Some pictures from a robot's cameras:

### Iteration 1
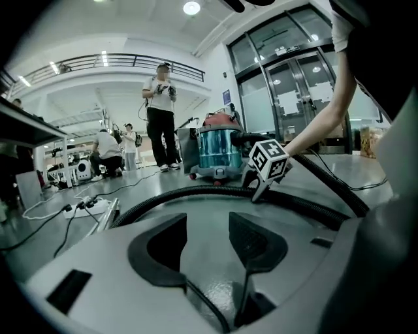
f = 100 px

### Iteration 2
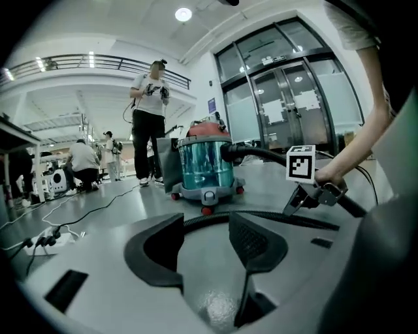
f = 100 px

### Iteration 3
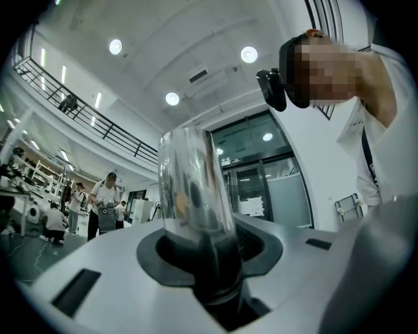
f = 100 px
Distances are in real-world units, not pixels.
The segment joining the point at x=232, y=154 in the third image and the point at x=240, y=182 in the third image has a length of 1.036 m.
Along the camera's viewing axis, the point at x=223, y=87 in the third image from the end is 2.820 m out.
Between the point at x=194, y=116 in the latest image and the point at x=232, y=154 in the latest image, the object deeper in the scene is the point at x=194, y=116 in the latest image.
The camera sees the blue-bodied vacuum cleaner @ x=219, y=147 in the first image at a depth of 0.566 m.
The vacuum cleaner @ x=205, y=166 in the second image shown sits 0.456 m from the camera.
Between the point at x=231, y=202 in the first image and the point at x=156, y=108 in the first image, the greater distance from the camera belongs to the point at x=156, y=108 in the first image.
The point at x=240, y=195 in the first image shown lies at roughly 0.351 m from the camera.
